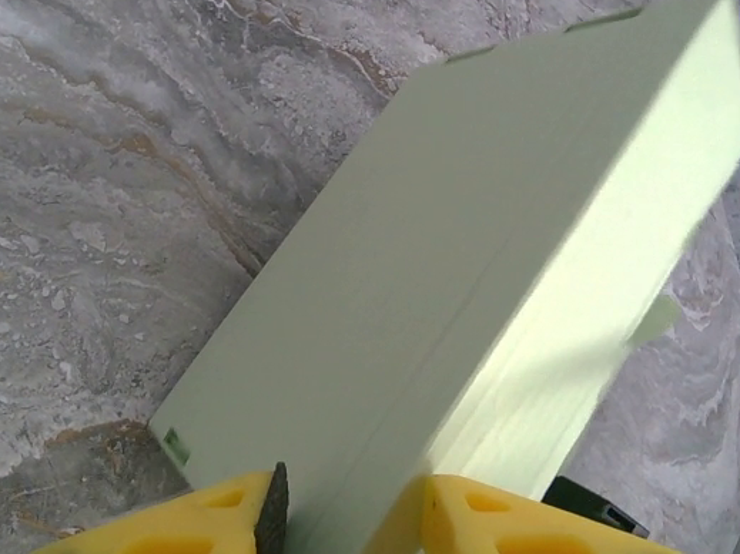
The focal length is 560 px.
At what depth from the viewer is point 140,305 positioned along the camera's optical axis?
165mm

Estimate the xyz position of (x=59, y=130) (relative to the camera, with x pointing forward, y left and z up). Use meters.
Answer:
(0.158, 0.089, 0.042)

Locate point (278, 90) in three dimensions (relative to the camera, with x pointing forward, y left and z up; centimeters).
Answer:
(21.6, 3.5, 7.2)

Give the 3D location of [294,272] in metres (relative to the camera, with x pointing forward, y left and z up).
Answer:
(0.159, 0.022, 0.001)

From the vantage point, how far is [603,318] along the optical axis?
112 mm

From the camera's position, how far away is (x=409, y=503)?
3.51 inches

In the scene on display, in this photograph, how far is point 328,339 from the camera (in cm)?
12.7

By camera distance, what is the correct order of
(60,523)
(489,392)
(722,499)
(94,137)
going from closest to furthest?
(489,392) < (60,523) < (94,137) < (722,499)

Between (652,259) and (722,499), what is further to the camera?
(722,499)

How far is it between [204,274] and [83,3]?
0.297 ft

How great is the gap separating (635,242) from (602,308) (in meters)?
0.016

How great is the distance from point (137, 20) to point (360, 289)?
0.406 ft

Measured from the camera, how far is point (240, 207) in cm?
19.5

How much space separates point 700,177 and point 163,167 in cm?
14.9

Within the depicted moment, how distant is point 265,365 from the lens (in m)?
0.137

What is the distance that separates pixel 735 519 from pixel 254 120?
20.28 inches

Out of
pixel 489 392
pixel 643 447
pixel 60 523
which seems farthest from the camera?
pixel 643 447

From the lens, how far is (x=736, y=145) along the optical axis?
0.438 feet

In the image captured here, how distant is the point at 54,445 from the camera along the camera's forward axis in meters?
0.143

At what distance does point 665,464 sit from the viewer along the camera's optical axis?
39.7 centimetres

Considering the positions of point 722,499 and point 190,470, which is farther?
point 722,499

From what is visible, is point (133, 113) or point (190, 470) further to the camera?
point (133, 113)

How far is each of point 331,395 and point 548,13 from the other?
14.34 inches
